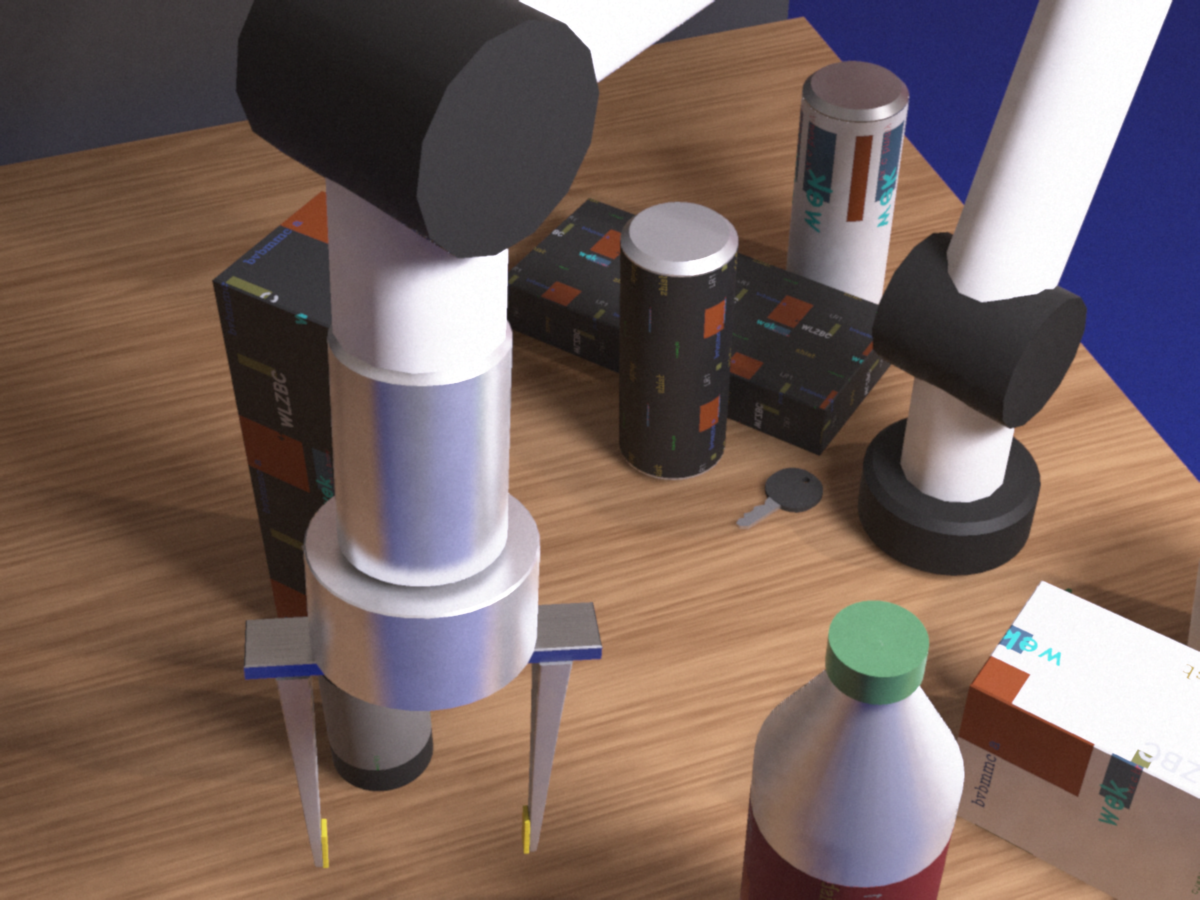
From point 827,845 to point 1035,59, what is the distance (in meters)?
0.333

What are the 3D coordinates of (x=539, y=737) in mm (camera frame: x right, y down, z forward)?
(-20, 95, 582)

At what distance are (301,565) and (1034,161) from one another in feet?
1.139

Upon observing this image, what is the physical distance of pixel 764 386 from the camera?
869 mm

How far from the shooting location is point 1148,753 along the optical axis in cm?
64.6

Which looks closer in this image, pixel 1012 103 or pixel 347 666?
pixel 347 666

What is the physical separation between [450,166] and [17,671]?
0.454m

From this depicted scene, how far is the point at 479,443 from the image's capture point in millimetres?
490

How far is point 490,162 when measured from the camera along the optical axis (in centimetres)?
42.9

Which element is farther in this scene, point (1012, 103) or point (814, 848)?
point (1012, 103)

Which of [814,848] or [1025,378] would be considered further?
[1025,378]

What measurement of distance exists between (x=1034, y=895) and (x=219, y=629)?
0.370 m

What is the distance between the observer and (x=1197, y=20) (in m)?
2.715

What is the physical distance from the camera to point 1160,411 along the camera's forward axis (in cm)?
206.7

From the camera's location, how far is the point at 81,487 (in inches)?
33.97

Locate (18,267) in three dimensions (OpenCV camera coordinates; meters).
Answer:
(-0.327, -0.103, 0.990)

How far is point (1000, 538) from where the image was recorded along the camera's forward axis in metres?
0.802
